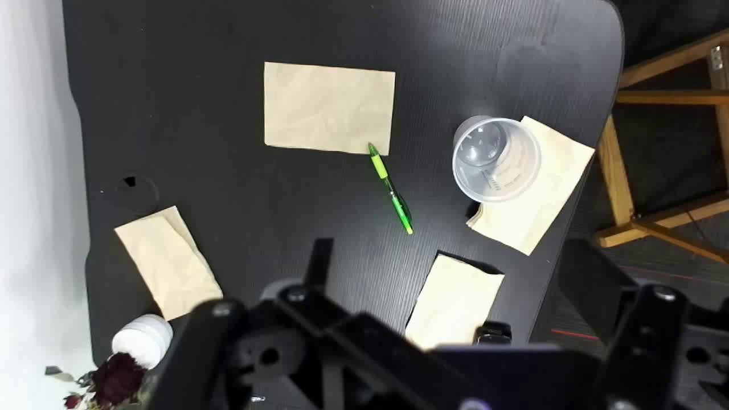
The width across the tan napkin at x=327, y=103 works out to 10.6cm.
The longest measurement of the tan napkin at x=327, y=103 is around 16.7cm.
